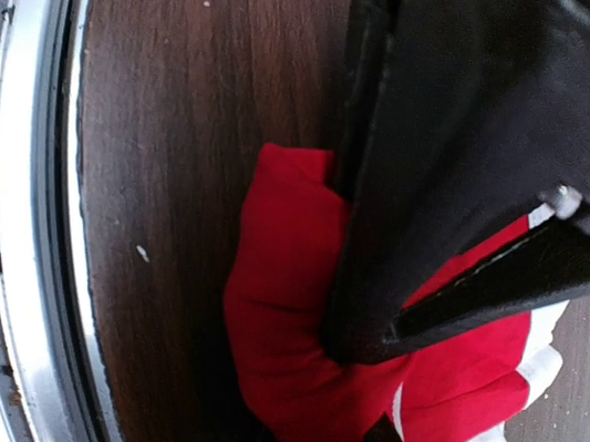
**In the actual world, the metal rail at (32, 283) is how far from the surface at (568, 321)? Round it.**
0.24 metres or so.

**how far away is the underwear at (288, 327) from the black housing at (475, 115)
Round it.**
0.06 metres

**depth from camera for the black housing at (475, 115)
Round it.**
About 0.03 metres from the camera.

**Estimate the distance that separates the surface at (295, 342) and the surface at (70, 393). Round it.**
About 0.06 metres, straight-line.

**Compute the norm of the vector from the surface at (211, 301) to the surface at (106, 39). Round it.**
Roughly 0.07 metres.

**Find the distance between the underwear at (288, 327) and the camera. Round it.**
Somewhere near 0.07 metres.

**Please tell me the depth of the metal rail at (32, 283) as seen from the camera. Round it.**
Somewhere near 0.07 metres.

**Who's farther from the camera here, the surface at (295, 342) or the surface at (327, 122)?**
The farther one is the surface at (327, 122).

